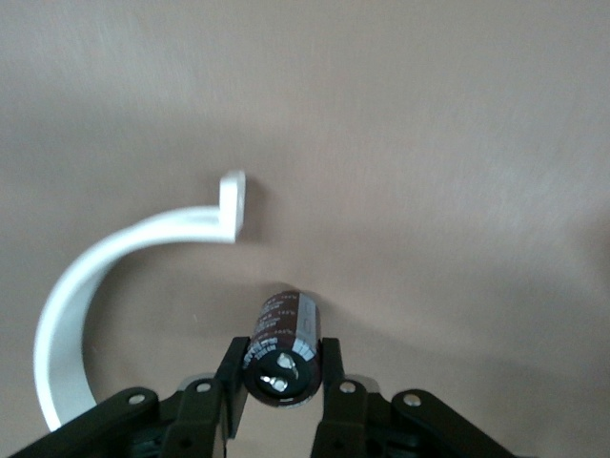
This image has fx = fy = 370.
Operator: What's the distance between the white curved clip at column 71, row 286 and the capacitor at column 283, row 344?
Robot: 10 centimeters
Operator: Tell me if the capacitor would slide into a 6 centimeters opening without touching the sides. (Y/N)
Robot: Y
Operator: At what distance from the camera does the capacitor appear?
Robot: 13 centimeters
